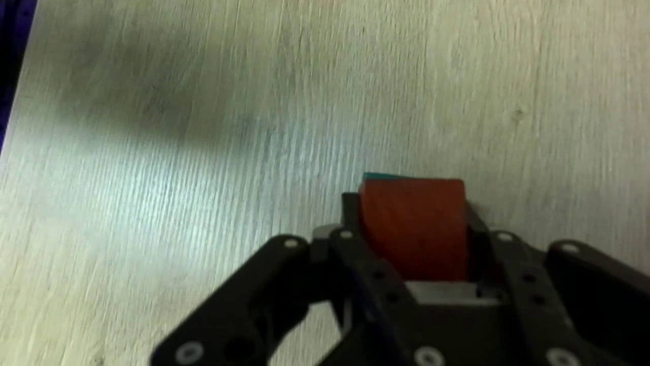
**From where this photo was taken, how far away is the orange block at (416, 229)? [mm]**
145

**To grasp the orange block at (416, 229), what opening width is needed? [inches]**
1.5

